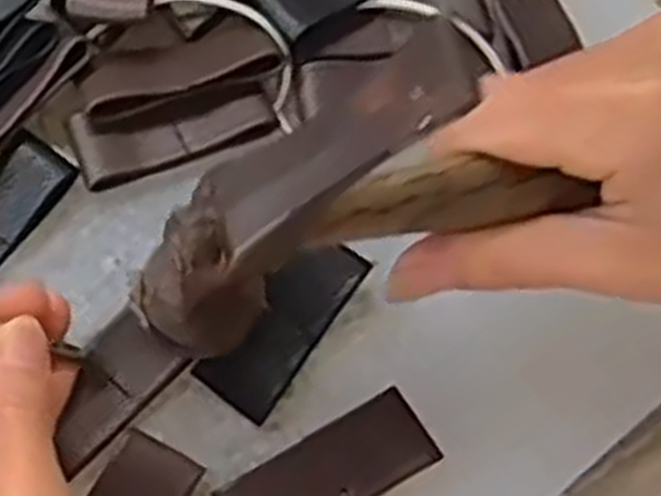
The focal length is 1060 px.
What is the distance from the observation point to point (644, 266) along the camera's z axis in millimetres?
274

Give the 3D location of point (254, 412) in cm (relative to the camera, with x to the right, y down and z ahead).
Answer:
(-2.3, 4.9, 31.6)

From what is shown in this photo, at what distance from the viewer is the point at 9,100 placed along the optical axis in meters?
0.317

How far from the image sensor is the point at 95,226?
1.071 feet

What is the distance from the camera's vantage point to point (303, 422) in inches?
12.59

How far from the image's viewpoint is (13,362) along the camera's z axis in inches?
10.47

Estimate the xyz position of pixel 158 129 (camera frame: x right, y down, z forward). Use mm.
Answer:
(-54, -37, 334)

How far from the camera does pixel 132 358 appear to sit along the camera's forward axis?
30.7cm

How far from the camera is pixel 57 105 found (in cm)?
33.4

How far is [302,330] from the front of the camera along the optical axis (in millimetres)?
326

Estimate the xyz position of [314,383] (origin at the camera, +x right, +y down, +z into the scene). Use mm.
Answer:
(-6, 41, 325)

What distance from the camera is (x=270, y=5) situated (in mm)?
348
